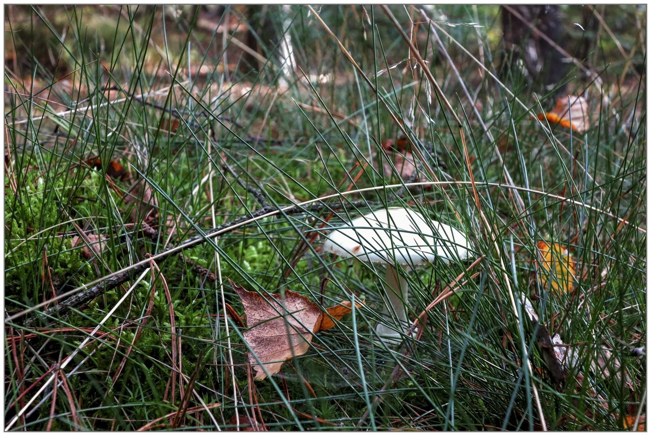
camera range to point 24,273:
28.7 cm
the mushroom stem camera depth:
30.3 cm
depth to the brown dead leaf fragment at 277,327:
27.5 cm
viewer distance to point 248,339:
27.3 cm
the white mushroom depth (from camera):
29.6 cm
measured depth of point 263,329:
27.5 cm
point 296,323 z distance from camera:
27.9 cm
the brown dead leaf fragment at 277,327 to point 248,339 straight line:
1.3 cm
